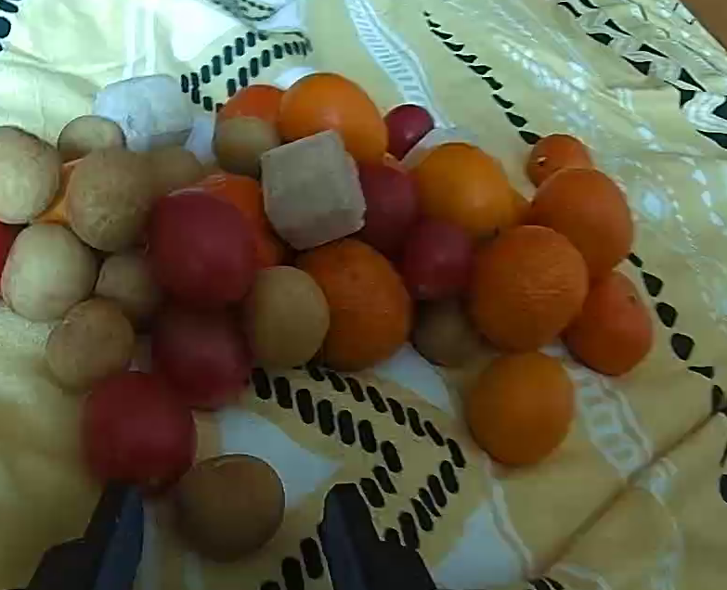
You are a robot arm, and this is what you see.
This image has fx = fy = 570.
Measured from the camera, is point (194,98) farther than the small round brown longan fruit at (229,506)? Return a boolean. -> true
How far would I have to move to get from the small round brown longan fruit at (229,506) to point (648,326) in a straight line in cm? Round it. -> 19 cm
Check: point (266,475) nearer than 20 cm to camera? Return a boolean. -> true
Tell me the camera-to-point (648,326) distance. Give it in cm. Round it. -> 22 cm
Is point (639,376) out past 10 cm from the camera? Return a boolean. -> true
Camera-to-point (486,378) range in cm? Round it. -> 18 cm
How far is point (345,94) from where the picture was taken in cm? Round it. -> 19 cm
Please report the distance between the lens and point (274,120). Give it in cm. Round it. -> 19 cm
